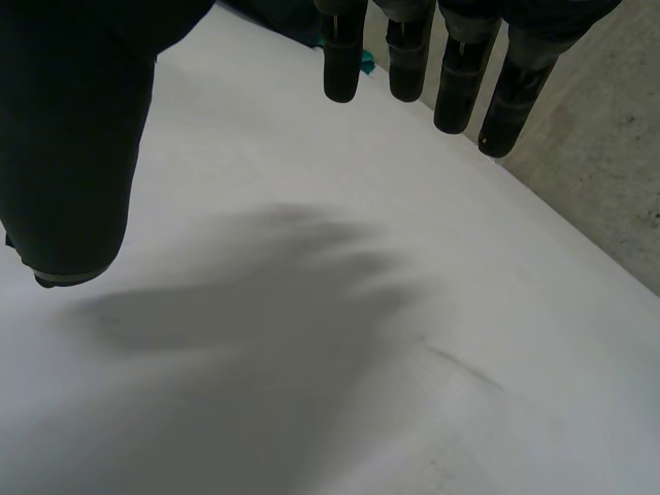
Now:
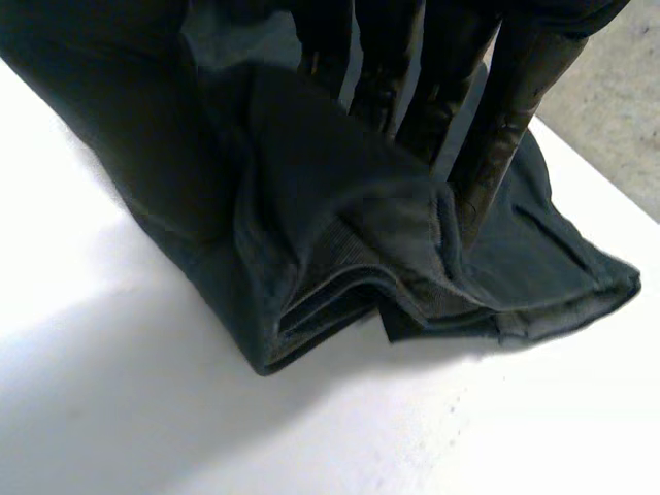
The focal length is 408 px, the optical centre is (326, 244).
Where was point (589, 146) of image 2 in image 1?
[588, 223]
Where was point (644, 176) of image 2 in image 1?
[644, 253]
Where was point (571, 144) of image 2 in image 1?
[570, 220]
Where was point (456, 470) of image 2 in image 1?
out of view
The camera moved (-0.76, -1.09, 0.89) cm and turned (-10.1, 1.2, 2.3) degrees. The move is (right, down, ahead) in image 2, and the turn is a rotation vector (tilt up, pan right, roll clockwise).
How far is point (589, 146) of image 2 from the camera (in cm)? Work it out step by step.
Same point in image 1: (588, 223)
Lens distortion: small
Without the rotation = (588, 223) rotated by (10.1, -1.2, -2.3) degrees = (580, 140)
Disparity in x = 580 − 589 = -9 px, too small to triangulate
Depth by eye ≈ 57.5 cm
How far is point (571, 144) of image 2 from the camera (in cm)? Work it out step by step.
Same point in image 1: (570, 220)
Lens distortion: small
Without the rotation = (570, 220) rotated by (10.1, -1.2, -2.3) degrees = (563, 137)
Disparity in x = 563 − 571 = -8 px, too small to triangulate
Depth by eye ≈ 58.7 cm
